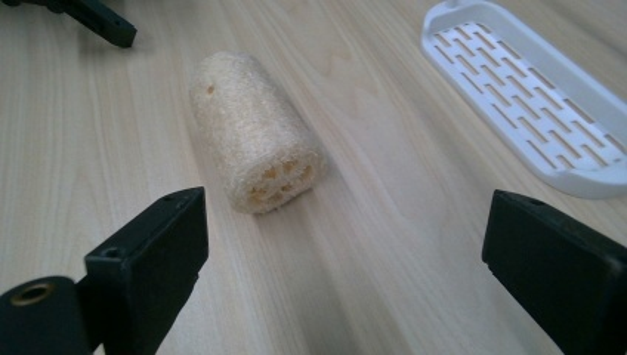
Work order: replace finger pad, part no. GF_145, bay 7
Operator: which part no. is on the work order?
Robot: Part no. GF_145
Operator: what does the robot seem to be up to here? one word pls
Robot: Grasping
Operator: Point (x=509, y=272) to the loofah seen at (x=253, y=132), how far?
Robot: ~4.1 inches
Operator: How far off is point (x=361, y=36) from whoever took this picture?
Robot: ~9.6 inches
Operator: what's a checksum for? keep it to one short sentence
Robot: It helps detect whether data was corrupted in storage or transfer.
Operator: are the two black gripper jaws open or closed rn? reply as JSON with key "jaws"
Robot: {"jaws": "open"}
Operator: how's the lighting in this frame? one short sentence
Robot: It's soft and fairly even, with only faint shadows on the table.
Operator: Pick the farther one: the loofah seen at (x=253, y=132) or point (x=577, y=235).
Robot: the loofah seen at (x=253, y=132)
